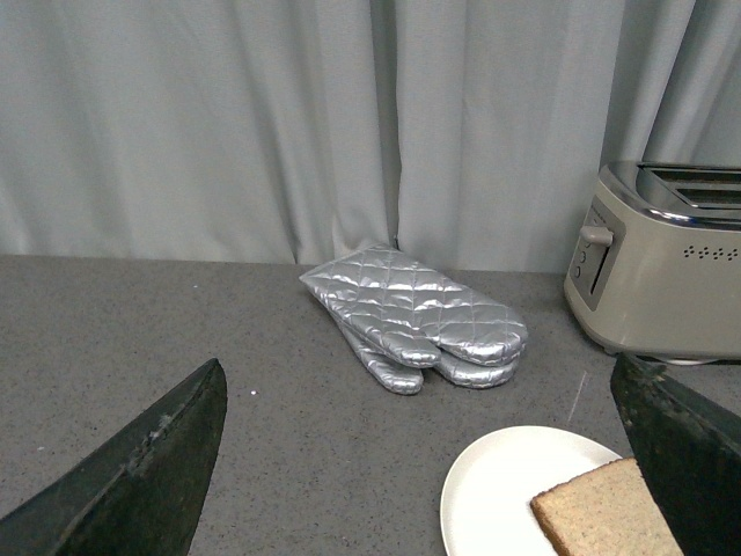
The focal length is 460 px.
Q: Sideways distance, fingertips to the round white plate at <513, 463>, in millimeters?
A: 117 mm right, roughly.
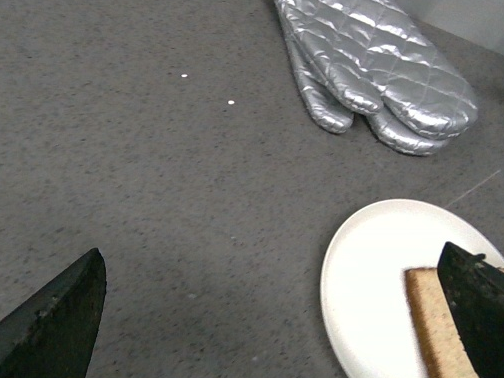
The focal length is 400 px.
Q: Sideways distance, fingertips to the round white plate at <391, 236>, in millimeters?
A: 135 mm right, roughly.
